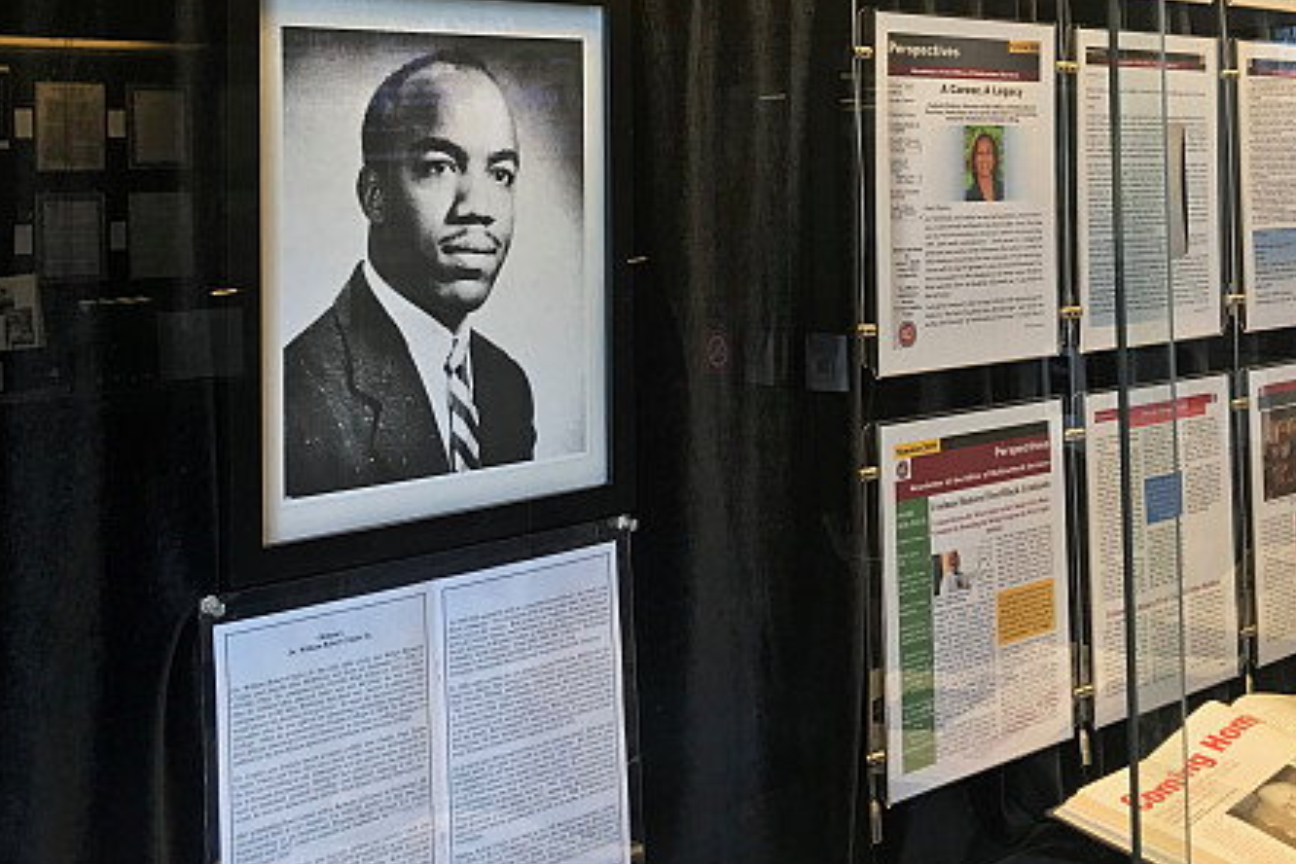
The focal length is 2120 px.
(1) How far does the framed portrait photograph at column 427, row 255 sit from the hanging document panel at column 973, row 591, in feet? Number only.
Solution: 1.8
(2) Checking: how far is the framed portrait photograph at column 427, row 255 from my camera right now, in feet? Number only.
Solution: 4.7
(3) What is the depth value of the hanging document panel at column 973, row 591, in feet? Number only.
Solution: 5.5
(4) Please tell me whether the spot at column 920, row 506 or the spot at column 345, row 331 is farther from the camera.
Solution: spot at column 920, row 506
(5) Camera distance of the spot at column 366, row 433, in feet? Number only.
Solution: 4.5
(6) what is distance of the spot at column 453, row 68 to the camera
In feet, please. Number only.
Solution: 4.7
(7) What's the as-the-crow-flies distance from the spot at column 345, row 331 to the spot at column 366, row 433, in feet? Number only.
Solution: 0.2
